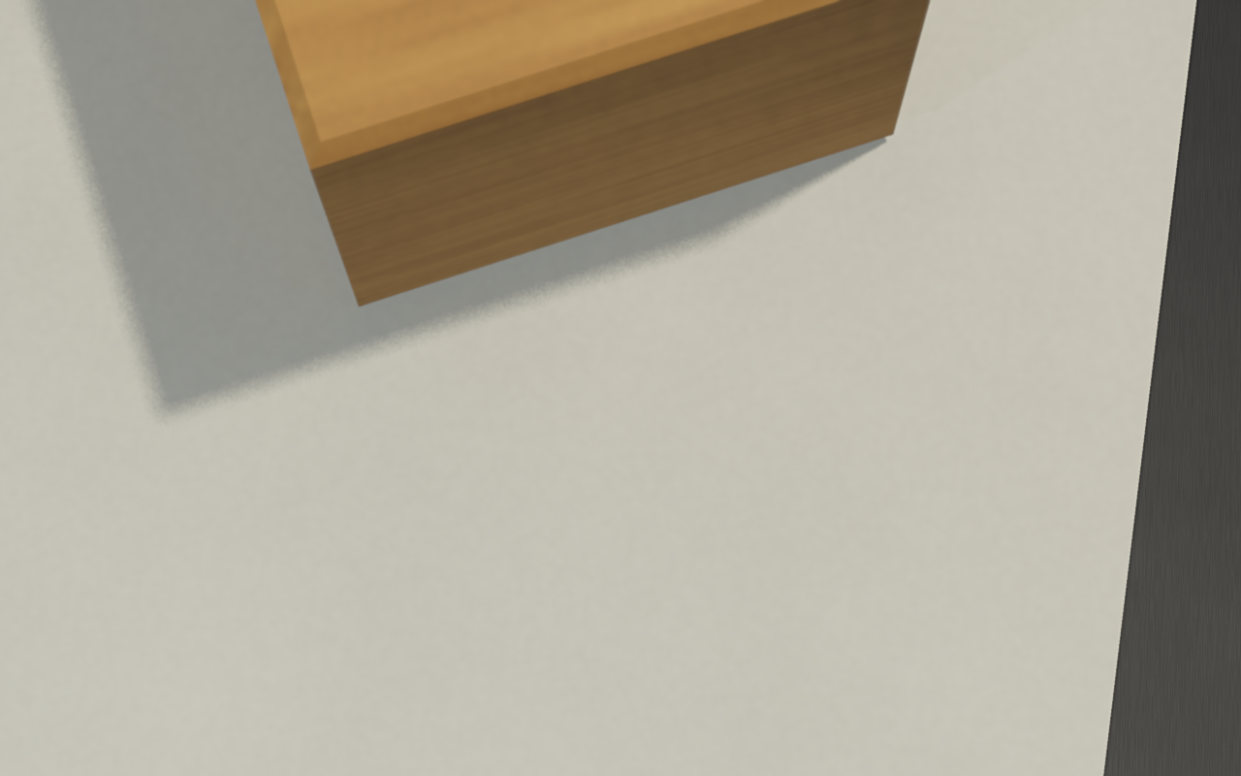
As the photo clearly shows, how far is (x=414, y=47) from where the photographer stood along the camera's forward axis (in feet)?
0.70

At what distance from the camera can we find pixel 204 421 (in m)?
0.25

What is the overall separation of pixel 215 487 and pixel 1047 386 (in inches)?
2.37

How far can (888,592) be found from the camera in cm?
24.7

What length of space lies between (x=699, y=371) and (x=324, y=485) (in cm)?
2.8

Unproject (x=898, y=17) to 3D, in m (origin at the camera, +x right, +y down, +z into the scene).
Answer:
(0.018, -0.024, 0.223)

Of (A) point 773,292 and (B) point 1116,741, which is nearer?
(A) point 773,292

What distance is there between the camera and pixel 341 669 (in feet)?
0.81

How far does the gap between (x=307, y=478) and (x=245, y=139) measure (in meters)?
0.03

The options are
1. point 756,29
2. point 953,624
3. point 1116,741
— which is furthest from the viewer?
point 1116,741

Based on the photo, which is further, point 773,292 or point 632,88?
point 773,292

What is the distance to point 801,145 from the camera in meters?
0.25

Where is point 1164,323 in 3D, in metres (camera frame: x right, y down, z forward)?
(0.238, -0.028, 1.518)

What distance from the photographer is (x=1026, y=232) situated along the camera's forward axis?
0.25 m

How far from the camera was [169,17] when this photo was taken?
25.6cm

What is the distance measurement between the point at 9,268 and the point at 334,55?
4.9cm

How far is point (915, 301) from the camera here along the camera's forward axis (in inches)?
9.91

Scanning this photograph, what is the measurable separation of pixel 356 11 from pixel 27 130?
0.162ft

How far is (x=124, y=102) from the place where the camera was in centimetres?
25.5

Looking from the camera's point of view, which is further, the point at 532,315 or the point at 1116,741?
the point at 1116,741

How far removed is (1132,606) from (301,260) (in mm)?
1269

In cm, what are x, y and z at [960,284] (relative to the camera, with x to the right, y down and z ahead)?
(2.5, -0.7, 25.2)

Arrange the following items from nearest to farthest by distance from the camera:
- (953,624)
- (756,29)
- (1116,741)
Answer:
(756,29), (953,624), (1116,741)
